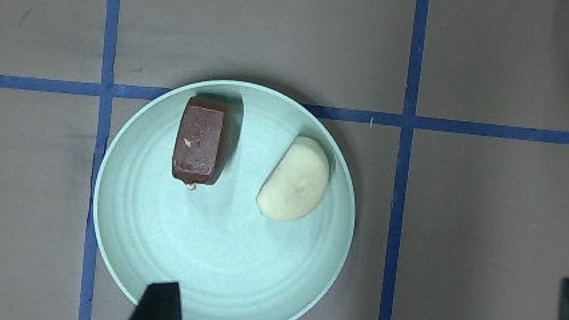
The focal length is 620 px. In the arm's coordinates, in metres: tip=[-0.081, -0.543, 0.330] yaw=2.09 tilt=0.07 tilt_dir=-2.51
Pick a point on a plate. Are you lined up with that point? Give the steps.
Plate: pixel (251, 272)
Going straight down, the gripper lands at: (337, 132)
Error right in the image ~ -0.070 m
Error up in the image ~ -0.111 m
Image right, in the arm's axes = (cos(yaw), sin(yaw)) = (cos(2.09), sin(2.09)) = (-0.496, 0.868)
Image up, in the arm's axes = (-sin(yaw), cos(yaw)) = (-0.868, -0.496)
Move = error right * image right + error up * image up = -0.070 * (-0.496, 0.868) + (-0.111) * (-0.868, -0.496) = (0.131, -0.006) m
Target = tip + move = (-0.081, -0.543) + (0.131, -0.006) = (0.050, -0.549) m
Length of the move = sqrt(0.131**2 + (-0.006)**2) = 0.131 m
Lined up (within 0.02 m)? 0.131 >= 0.02, so no
